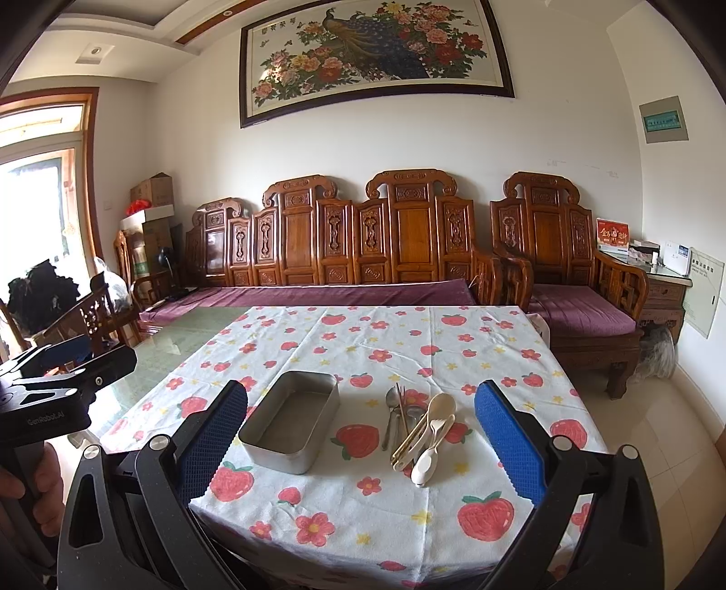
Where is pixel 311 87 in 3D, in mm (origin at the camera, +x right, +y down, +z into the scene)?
(-319, -1393, 1361)

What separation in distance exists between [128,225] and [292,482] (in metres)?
2.291

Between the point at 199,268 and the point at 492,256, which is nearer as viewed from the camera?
the point at 492,256

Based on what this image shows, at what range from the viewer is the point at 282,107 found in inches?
56.91

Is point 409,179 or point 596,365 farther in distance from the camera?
point 409,179

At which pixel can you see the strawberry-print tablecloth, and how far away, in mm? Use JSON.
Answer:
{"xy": [372, 508], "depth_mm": 307}

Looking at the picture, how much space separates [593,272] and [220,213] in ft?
8.239

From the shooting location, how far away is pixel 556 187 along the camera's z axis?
1.237 meters

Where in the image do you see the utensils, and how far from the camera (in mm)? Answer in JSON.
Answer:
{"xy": [420, 431], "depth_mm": 430}

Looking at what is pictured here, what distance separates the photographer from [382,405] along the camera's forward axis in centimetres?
51.2

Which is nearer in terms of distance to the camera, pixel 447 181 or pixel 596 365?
pixel 596 365

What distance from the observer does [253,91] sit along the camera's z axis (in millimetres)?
1420

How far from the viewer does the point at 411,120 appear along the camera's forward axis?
4.445ft

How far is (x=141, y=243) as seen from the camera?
62.61 inches

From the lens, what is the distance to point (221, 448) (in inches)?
3.38

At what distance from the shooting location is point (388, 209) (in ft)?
5.004

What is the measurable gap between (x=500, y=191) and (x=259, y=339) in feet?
4.835

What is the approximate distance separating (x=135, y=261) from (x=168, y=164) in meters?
0.902

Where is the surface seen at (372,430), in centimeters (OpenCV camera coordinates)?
(1.9, 21.6, 45.2)
